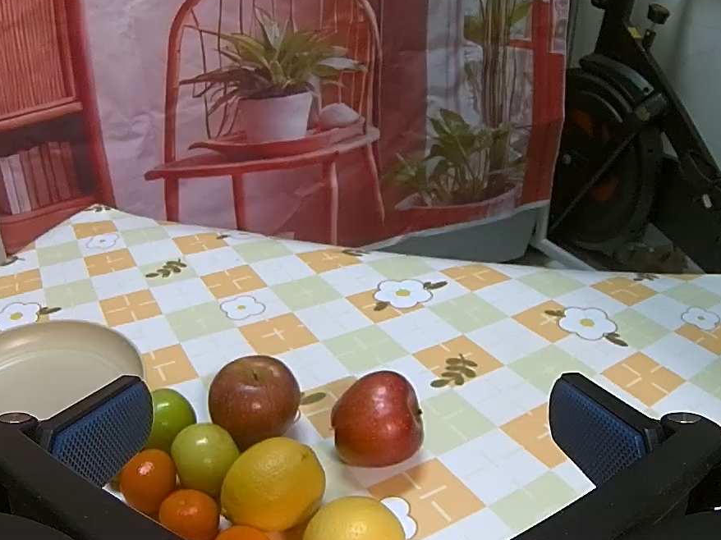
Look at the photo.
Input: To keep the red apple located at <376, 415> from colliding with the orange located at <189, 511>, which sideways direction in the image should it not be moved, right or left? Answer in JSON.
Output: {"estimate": "left"}
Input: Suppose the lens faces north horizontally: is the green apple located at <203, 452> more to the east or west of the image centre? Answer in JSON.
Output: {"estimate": "west"}
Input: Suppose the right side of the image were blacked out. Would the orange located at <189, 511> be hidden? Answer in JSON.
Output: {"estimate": "no"}
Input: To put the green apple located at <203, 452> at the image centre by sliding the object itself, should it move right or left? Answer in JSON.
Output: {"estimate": "right"}
